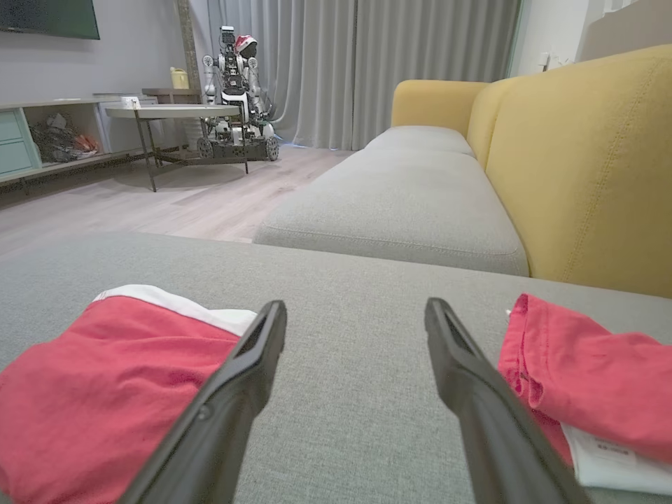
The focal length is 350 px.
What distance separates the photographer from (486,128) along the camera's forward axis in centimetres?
161.8

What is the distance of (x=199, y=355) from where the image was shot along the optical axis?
24.9cm

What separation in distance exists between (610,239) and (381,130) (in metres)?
3.486

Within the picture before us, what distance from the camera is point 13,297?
383 millimetres

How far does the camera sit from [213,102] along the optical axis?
116.64 inches

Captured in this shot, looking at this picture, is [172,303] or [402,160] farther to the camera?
[402,160]

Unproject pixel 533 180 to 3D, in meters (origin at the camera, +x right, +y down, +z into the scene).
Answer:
(0.427, -0.154, 0.743)

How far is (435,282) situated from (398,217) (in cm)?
30.9

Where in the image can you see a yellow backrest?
[636,161]

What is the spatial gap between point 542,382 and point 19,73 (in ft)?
9.886

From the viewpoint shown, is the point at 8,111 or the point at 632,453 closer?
the point at 632,453

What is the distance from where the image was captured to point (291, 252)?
1.692ft

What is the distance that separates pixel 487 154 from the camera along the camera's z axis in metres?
1.569

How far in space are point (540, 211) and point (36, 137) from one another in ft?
9.053

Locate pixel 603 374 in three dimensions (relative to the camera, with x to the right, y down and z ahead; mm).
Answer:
(188, 85, 226)

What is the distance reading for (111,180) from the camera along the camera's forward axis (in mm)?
2434

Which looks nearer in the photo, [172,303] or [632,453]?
[632,453]

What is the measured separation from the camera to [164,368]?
22.4 cm
